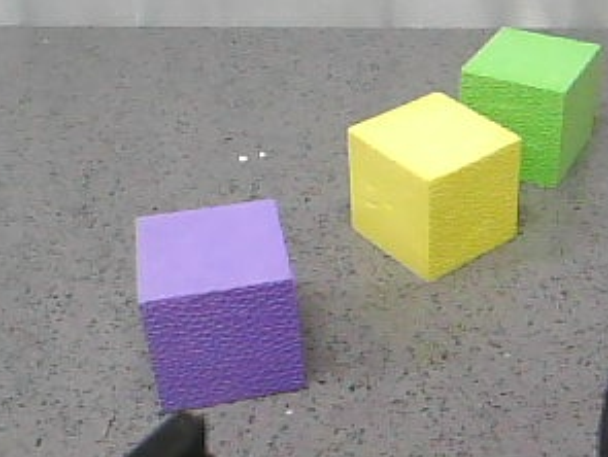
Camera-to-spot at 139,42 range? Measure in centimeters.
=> 73.2
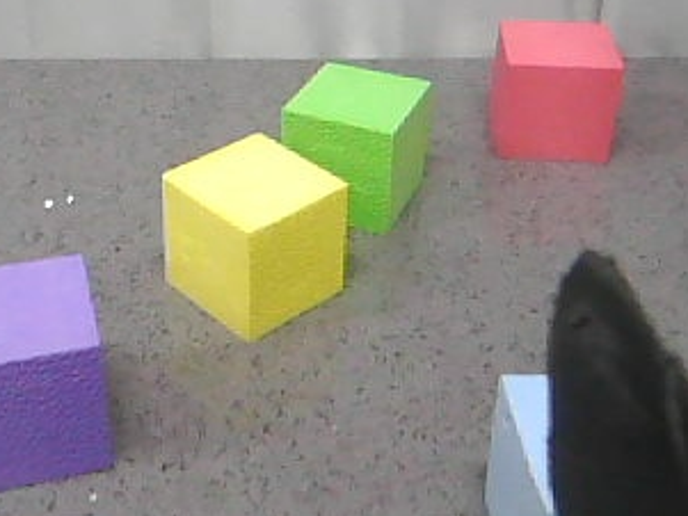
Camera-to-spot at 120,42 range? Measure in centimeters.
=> 73.4
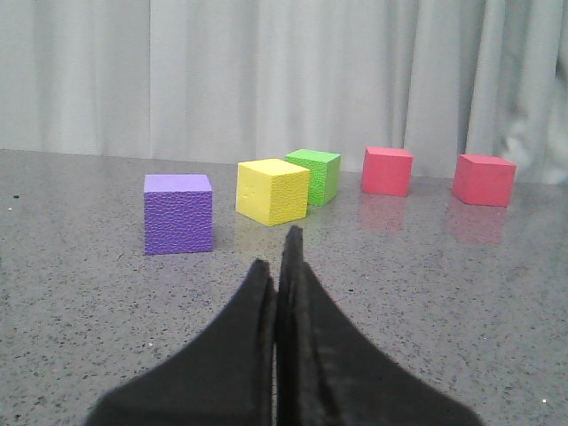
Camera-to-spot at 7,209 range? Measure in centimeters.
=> 48.2
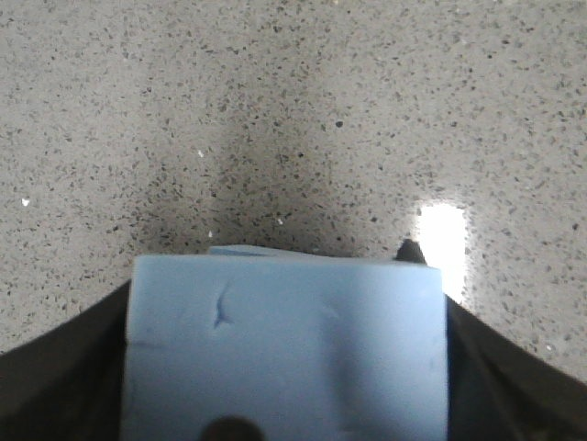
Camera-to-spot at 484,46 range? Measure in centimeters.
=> 20.7
